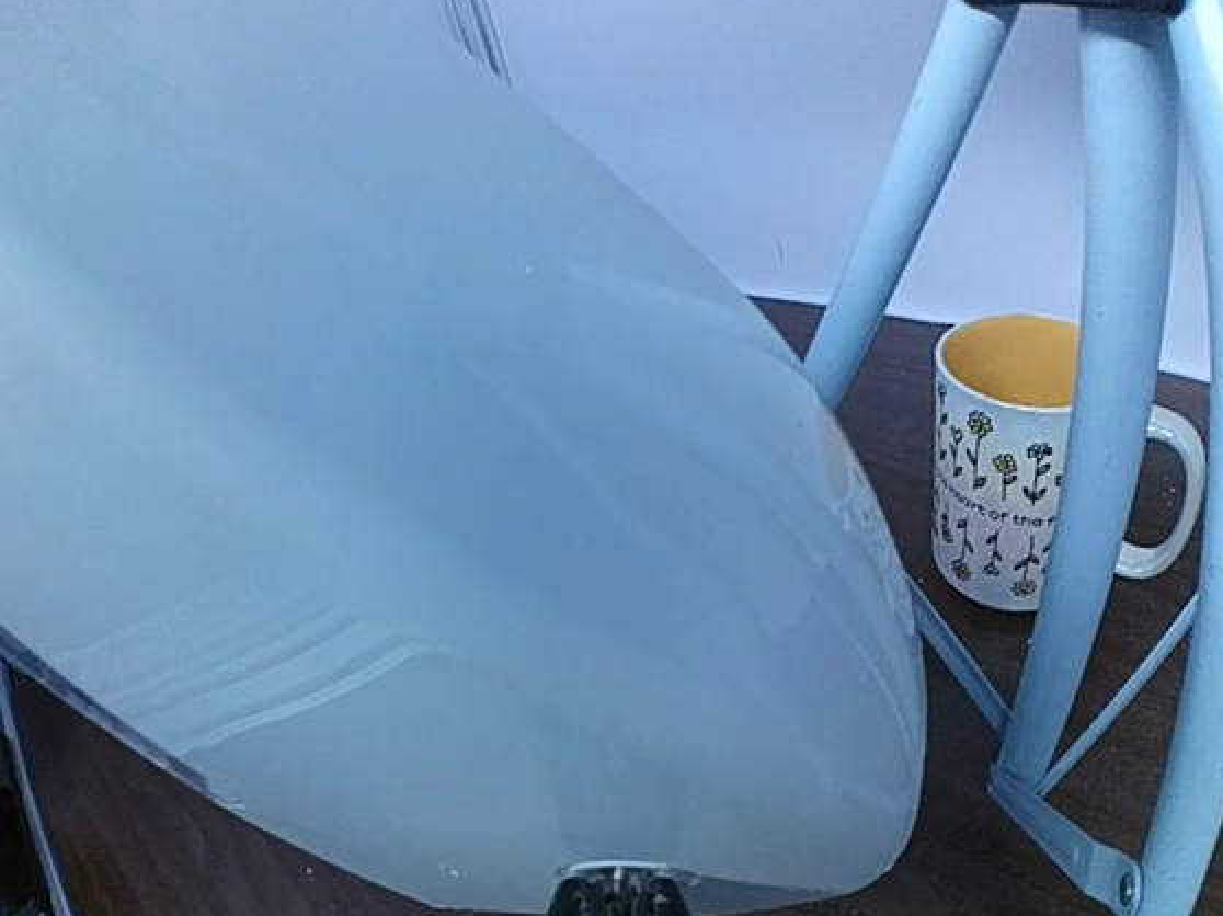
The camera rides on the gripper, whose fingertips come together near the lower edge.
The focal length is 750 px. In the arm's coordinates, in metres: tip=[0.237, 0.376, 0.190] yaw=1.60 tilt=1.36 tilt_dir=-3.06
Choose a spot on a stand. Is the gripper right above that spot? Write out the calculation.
Stand: pixel (1189, 64)
Going straight down, the gripper lands at: (619, 908)
Offset right in the picture ≈ 0.108 m
Offset up in the picture ≈ 0.051 m
Picture right, in the arm's axes = (cos(yaw), sin(yaw)) = (cos(1.60), sin(1.60)) = (-0.029, 1.000)
Picture up, in the arm's axes = (-sin(yaw), cos(yaw)) = (-1.000, -0.029)
Move = offset right * picture right + offset up * picture up = 0.108 * (-0.029, 1.000) + 0.051 * (-1.000, -0.029) = (-0.054, 0.107) m
Goal = tip + move = (0.237, 0.376) + (-0.054, 0.107) = (0.183, 0.483) m
Length of the move = sqrt((-0.054)^2 + 0.107^2) = 0.120 m
Lined up (within 0.02 m)? 0.120 >= 0.02, so no
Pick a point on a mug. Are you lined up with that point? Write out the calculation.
Mug: pixel (1007, 367)
Going straight down, the gripper lands at: (619, 908)
Offset right in the picture ≈ 0.173 m
Offset up in the picture ≈ 0.251 m
Picture right, in the arm's axes = (cos(yaw), sin(yaw)) = (cos(1.60), sin(1.60)) = (-0.029, 1.000)
Picture up, in the arm's axes = (-sin(yaw), cos(yaw)) = (-1.000, -0.029)
Move = offset right * picture right + offset up * picture up = 0.173 * (-0.029, 1.000) + 0.251 * (-1.000, -0.029) = (-0.256, 0.166) m
Goal = tip + move = (0.237, 0.376) + (-0.256, 0.166) = (-0.019, 0.542) m
Length of the move = sqrt((-0.256)^2 + 0.166^2) = 0.305 m
Lined up (within 0.02 m)? 0.305 >= 0.02, so no
